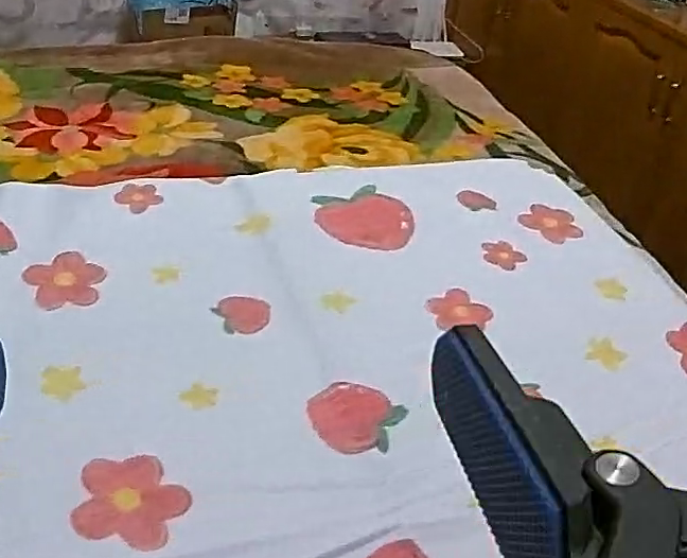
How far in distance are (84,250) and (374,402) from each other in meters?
0.206

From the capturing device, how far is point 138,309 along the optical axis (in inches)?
14.38

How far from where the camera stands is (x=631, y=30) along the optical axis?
1.454 meters

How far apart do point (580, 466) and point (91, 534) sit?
9.16 inches

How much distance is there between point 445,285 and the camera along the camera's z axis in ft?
1.391

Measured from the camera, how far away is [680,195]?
1414mm

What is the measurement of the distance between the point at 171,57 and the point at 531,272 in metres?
1.105

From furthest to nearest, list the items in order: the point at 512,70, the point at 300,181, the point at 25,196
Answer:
1. the point at 512,70
2. the point at 300,181
3. the point at 25,196

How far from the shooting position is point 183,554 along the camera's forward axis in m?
0.255

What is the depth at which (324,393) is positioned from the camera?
340 mm

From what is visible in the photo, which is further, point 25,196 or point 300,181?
point 300,181

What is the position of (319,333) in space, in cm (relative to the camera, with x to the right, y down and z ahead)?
(-1.3, 3.1, 37.5)

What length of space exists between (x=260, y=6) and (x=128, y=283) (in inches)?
71.21

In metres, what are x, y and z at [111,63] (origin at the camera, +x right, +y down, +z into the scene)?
(-0.476, -0.445, 1.254)

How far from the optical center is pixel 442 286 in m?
0.423

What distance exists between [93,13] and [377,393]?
187.6 centimetres

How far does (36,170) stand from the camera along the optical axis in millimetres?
916

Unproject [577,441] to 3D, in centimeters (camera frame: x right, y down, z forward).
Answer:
(3.3, 2.3, 8.6)

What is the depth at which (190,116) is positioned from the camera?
113.1 centimetres

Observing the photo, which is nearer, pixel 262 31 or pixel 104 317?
pixel 104 317

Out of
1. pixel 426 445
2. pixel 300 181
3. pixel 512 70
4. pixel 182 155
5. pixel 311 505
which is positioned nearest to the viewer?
pixel 311 505

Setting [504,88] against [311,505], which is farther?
[504,88]

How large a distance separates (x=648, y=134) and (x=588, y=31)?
33.5 centimetres
